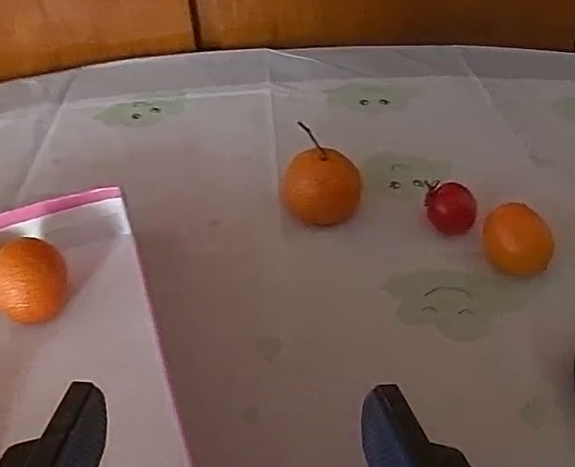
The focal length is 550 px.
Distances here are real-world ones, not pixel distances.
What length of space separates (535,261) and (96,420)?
0.222m

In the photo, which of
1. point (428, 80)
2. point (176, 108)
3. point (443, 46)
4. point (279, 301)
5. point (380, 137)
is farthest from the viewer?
point (443, 46)

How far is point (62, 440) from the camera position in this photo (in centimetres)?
8.5

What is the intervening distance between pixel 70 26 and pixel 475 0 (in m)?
0.373

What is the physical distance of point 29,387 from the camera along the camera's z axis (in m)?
0.210

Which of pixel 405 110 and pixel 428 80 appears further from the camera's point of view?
pixel 428 80

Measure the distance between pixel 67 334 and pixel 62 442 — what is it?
0.159 m

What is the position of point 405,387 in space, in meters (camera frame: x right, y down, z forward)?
(0.050, 0.064, 0.219)

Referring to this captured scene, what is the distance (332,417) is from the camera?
0.686 feet

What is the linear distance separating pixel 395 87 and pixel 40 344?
306 millimetres

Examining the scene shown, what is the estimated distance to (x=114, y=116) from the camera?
0.376 m

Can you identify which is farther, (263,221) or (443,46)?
(443,46)

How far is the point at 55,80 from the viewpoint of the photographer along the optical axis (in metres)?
0.431

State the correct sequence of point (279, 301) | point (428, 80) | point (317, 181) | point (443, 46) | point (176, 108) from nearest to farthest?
point (279, 301) < point (317, 181) < point (176, 108) < point (428, 80) < point (443, 46)

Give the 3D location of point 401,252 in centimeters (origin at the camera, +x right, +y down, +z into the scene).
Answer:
(5.9, 1.0, 27.7)

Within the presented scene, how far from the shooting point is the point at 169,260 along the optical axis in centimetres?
27.2

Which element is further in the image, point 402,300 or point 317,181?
point 317,181

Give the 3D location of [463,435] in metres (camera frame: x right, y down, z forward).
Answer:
(0.072, 0.079, 0.201)

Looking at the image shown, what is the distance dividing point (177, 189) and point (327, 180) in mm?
92

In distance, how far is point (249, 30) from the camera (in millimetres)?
471

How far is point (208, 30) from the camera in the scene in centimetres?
46.9

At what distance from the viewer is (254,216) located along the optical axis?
0.975 ft

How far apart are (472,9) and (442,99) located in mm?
147
